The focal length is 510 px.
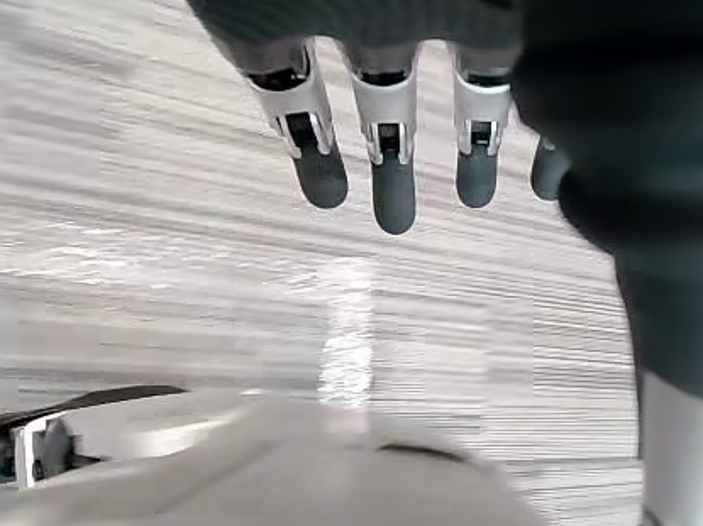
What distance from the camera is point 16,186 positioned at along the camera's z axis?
1.665 feet

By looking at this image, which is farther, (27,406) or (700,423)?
(27,406)

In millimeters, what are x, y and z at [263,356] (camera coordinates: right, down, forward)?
(-84, 93, 527)

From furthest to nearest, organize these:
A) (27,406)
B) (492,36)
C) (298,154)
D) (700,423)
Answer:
1. (27,406)
2. (298,154)
3. (492,36)
4. (700,423)

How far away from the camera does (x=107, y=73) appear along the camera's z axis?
0.540 metres

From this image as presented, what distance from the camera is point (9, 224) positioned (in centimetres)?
50.1

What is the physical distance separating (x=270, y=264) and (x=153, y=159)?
0.476 feet

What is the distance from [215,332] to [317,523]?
37.3cm

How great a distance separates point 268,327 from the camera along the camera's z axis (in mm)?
533

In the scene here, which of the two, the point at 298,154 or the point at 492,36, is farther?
the point at 298,154

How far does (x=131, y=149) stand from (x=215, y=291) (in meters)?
0.154

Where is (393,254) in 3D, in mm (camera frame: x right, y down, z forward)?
(50, -10, 588)

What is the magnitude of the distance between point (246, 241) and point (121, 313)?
128 millimetres

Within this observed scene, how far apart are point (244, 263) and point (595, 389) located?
1.559 feet

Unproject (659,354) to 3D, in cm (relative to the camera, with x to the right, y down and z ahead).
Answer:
(3.6, 1.1, 5.5)

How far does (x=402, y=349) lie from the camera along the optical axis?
567mm

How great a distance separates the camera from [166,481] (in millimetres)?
209

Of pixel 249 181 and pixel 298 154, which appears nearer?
pixel 298 154

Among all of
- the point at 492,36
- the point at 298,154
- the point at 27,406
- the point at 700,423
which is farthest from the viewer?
the point at 27,406

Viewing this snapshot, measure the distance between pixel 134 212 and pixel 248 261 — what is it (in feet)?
0.355

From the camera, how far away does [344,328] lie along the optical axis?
55.4 centimetres

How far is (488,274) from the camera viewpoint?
2.034 feet

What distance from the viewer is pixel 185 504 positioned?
0.607ft
